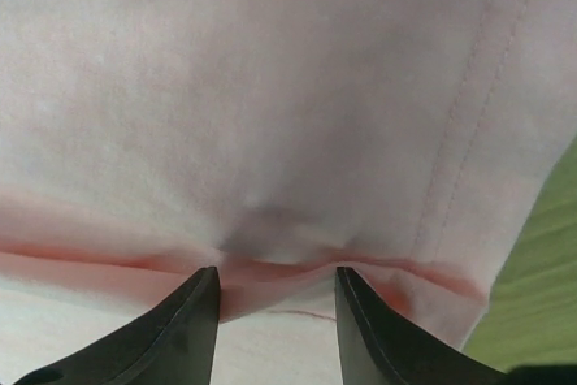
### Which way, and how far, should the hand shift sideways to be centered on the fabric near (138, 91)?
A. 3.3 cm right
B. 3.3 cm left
B

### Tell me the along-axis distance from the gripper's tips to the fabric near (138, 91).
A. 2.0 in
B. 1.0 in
B

